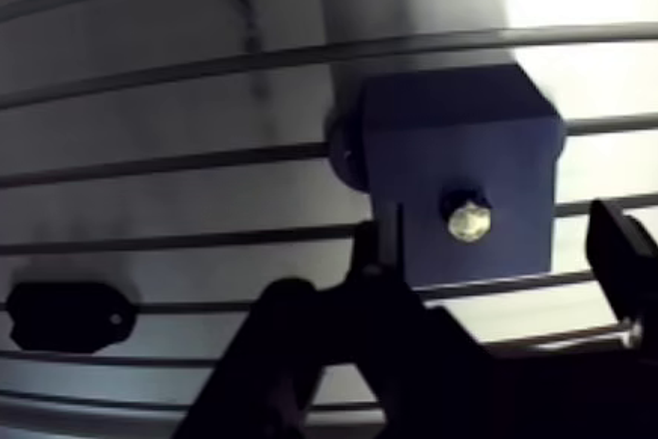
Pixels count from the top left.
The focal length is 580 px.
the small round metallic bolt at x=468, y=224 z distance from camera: 22 centimetres
